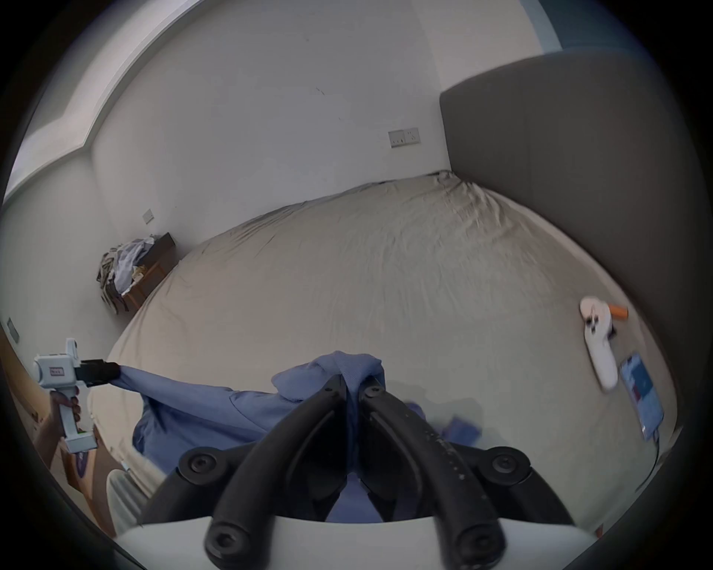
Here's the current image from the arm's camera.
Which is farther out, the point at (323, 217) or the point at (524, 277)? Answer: The point at (323, 217)
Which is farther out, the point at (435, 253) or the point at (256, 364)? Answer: The point at (435, 253)
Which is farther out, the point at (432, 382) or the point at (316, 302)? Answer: The point at (316, 302)
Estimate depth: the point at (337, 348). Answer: Around 33.9 centimetres
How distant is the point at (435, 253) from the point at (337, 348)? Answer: Around 31.5 centimetres
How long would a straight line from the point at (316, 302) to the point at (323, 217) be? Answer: Around 57.1 centimetres
